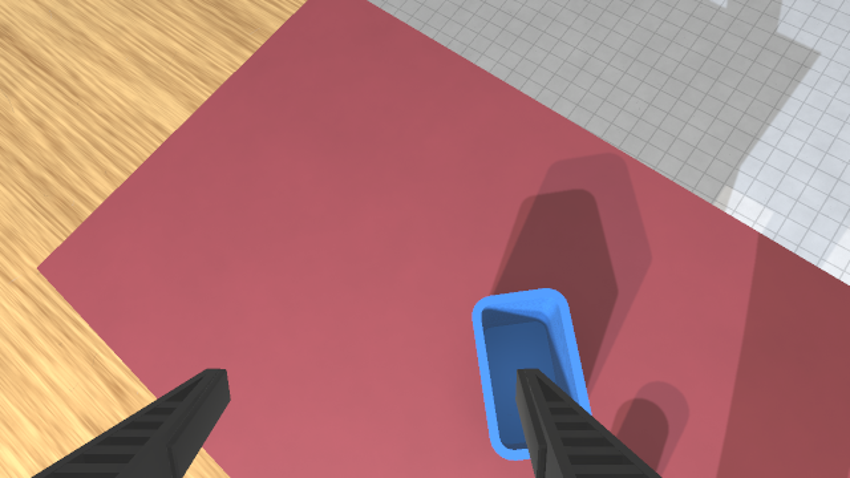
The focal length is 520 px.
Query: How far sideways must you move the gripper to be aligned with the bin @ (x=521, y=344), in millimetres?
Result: About 82 millimetres to the right.
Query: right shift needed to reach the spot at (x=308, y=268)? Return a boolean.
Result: false
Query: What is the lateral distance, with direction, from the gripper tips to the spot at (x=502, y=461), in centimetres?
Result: Should be 6.5 centimetres to the right.
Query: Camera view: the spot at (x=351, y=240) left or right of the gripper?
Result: Should be left.
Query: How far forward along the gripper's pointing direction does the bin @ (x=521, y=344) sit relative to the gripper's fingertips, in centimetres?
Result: 23.8 centimetres from the fingertips.
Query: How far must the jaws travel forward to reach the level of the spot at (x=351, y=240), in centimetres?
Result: Something like 30.5 centimetres.
